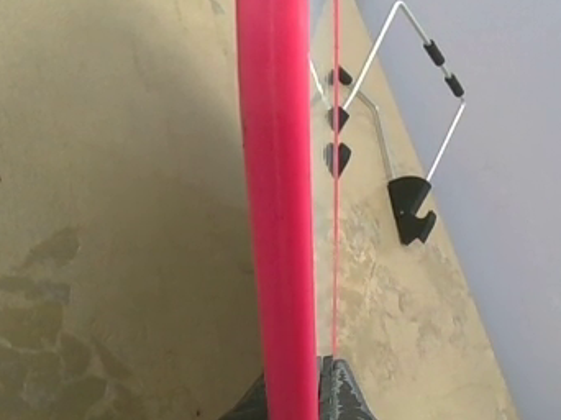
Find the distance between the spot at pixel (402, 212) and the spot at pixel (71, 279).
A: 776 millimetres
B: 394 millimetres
B: 394 millimetres
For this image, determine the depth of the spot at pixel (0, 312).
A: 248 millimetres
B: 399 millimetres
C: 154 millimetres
A: 248 millimetres
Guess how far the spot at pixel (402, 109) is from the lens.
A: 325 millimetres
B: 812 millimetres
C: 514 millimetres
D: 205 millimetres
B: 812 millimetres
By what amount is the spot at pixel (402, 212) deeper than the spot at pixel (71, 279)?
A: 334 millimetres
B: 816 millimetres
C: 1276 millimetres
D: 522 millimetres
A: 334 millimetres
